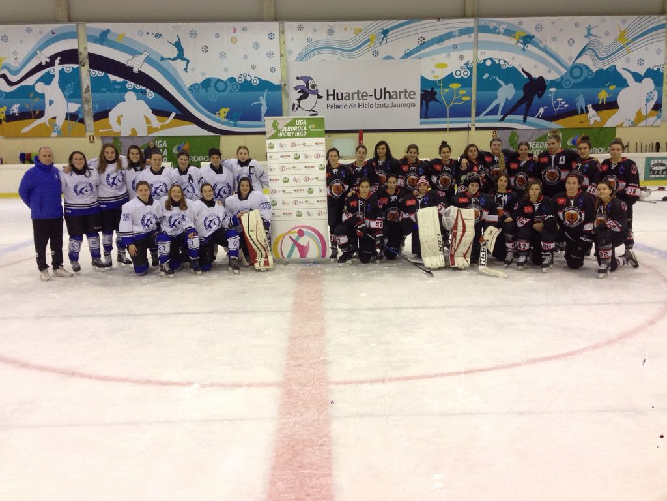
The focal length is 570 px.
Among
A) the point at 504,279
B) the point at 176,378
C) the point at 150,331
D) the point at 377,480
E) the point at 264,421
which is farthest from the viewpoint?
the point at 504,279

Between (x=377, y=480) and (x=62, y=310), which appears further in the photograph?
(x=62, y=310)

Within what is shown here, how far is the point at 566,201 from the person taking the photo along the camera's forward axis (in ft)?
17.7

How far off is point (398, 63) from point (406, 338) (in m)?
10.7

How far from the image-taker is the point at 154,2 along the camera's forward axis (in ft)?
43.3

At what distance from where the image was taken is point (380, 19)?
13320 mm

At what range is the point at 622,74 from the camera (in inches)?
523

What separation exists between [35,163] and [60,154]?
29.3 feet

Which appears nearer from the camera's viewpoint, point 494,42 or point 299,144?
point 299,144

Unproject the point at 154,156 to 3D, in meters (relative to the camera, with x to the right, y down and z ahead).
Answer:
(-1.81, -0.95, 5.76)

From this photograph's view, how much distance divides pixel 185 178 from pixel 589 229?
4017 mm

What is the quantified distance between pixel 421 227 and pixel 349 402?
10.7 feet

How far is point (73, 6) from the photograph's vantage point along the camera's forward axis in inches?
519

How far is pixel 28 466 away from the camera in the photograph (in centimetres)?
232

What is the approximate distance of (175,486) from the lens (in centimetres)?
217

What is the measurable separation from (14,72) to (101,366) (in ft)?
40.2

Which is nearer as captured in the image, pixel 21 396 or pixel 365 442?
pixel 365 442

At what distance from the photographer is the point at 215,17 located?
43.6 ft

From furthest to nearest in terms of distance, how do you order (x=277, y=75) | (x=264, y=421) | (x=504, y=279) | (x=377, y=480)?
(x=277, y=75)
(x=504, y=279)
(x=264, y=421)
(x=377, y=480)

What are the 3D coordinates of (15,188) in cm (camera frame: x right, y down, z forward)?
(-710, -139, 1277)

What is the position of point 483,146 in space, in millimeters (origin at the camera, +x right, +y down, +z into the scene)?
(3533, -2445, 13445)

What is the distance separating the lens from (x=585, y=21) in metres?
13.2

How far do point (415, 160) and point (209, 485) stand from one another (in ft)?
15.2
